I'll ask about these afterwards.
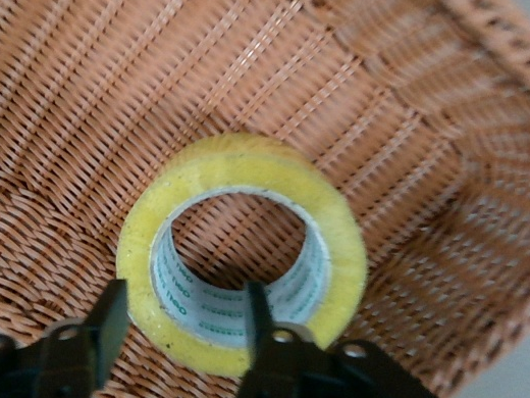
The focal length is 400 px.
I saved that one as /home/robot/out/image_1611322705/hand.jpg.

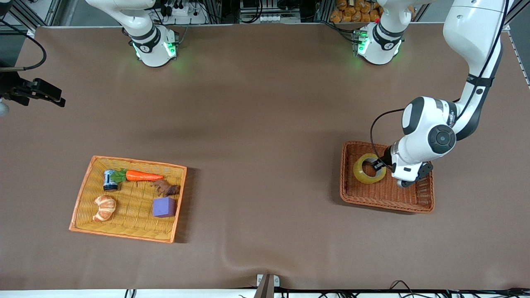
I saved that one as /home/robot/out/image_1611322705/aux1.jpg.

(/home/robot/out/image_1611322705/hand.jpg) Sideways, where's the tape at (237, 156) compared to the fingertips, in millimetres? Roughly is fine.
22 millimeters to the right

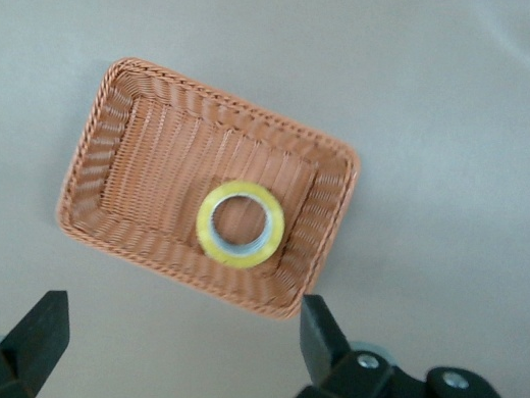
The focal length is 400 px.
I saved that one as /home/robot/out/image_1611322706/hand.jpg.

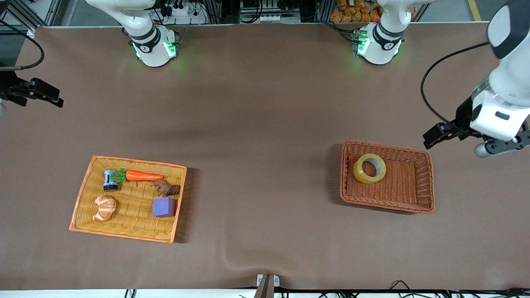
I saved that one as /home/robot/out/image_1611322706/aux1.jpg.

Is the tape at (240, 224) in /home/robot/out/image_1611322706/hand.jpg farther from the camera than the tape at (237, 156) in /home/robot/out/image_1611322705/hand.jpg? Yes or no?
yes

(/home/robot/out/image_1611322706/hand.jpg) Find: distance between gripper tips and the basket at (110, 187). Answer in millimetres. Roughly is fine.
425 millimeters

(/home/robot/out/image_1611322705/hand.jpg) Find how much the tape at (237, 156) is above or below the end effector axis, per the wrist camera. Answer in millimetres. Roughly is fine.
66 millimeters up

